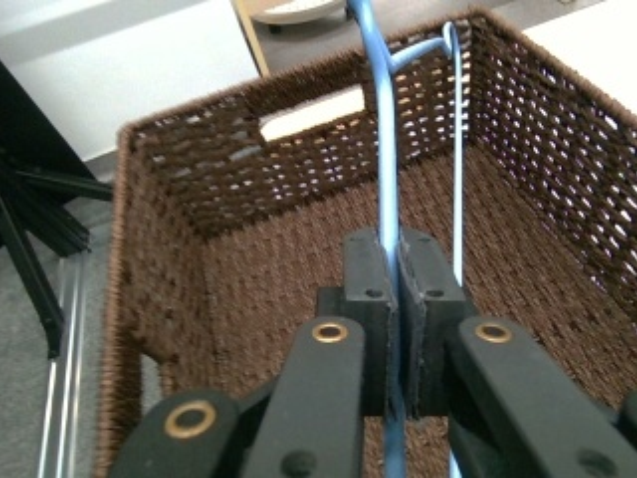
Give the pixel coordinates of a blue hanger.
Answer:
(387, 170)

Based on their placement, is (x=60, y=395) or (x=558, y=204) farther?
(x=60, y=395)

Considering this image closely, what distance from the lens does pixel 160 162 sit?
1.003ft

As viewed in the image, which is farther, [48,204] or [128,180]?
[48,204]

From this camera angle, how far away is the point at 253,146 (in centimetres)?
32.0

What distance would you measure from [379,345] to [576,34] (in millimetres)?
534

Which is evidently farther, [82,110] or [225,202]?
[82,110]

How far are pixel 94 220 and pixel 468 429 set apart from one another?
56.34 inches

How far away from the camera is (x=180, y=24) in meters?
1.241

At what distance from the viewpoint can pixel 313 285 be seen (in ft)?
1.039

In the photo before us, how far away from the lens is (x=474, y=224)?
0.318m

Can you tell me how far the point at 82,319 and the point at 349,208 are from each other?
0.993 meters

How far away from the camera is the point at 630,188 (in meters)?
0.210

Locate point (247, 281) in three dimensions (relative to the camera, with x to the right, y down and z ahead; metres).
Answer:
(-0.053, 0.032, 0.331)

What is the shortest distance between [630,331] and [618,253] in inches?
1.93

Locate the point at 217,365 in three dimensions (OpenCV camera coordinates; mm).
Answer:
(-67, 85, 293)

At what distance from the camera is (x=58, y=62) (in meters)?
1.220

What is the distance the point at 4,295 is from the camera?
121.9cm
